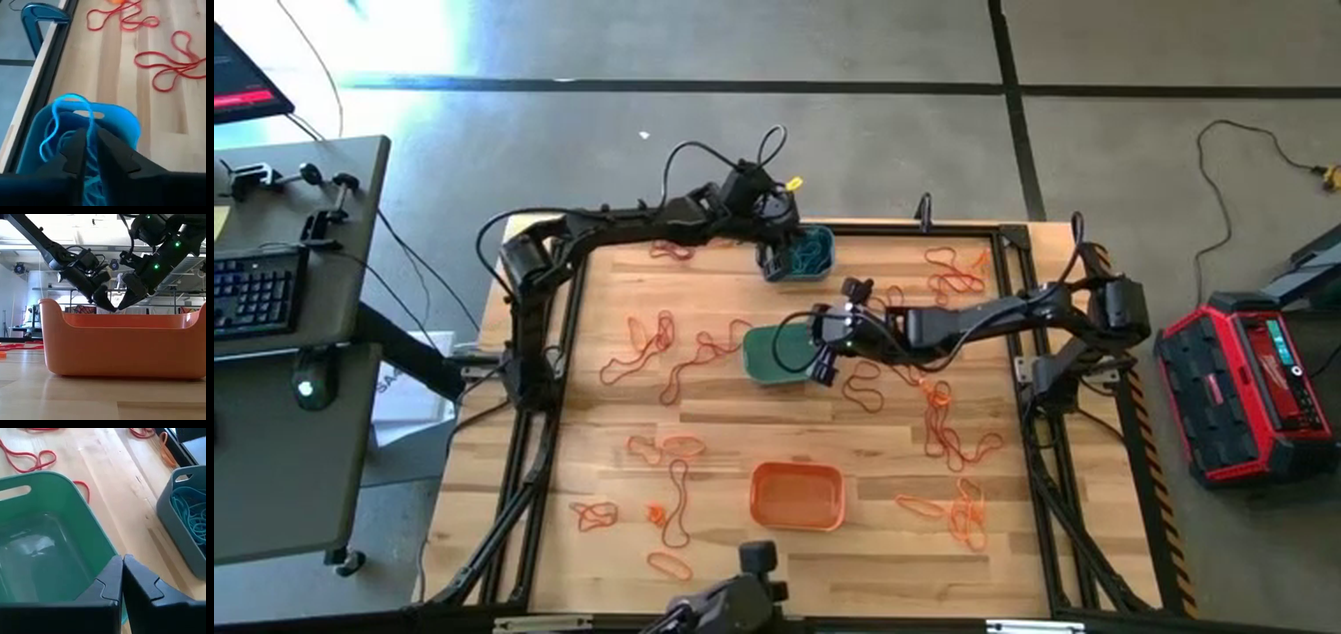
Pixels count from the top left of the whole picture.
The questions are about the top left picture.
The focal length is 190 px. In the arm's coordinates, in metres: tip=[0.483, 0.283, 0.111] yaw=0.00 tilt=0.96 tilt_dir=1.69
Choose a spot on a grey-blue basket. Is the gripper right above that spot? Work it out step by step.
Grey-blue basket: at (120, 123)
Where the gripper would land: (103, 180)
Offset right in the image ~ 0.024 m
Offset up in the image ~ 0.044 m
Image right, in the arm's axes = (cos(yaw), sin(yaw)) = (cos(0.00), sin(0.00)) = (1.000, 0.000)
Image up, in the arm's axes = (-sin(yaw), cos(yaw)) = (0.000, 1.000)
Move = offset right * image right + offset up * image up = 0.024 * (1.000, 0.000) + 0.044 * (0.000, 1.000) = (0.024, 0.044) m
Goal = tip + move = (0.483, 0.283) + (0.024, 0.044) = (0.507, 0.327) m
Length of the move = sqrt(0.024**2 + 0.044**2) = 0.050 m
Lined up (within 0.02 m)? 0.050 >= 0.02, so no
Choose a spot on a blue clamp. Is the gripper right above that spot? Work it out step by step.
Blue clamp: at (43, 14)
Where the gripper would land: (103, 180)
Offset right in the image ~ -0.081 m
Offset up in the image ~ 0.277 m
Image right, in the arm's axes = (cos(yaw), sin(yaw)) = (cos(0.00), sin(0.00)) = (1.000, 0.000)
Image up, in the arm's axes = (-sin(yaw), cos(yaw)) = (0.000, 1.000)
Move = offset right * image right + offset up * image up = -0.081 * (1.000, 0.000) + 0.277 * (0.000, 1.000) = (-0.081, 0.277) m
Goal = tip + move = (0.483, 0.283) + (-0.081, 0.277) = (0.402, 0.560) m
Length of the move = sqrt((-0.081)**2 + 0.277**2) = 0.289 m
Lined up (within 0.02 m)? 0.289 >= 0.02, so no
